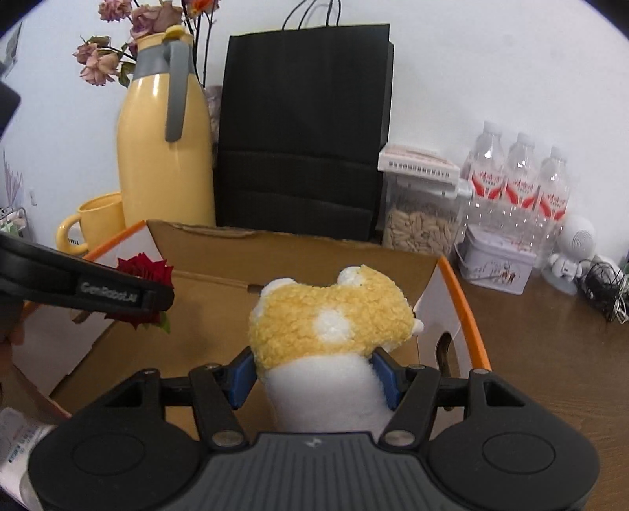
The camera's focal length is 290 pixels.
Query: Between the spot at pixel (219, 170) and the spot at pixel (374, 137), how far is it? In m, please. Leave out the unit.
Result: 0.251
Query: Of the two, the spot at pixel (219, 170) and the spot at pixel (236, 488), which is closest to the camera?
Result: spot at pixel (236, 488)
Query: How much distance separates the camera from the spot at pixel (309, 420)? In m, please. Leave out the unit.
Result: 0.100
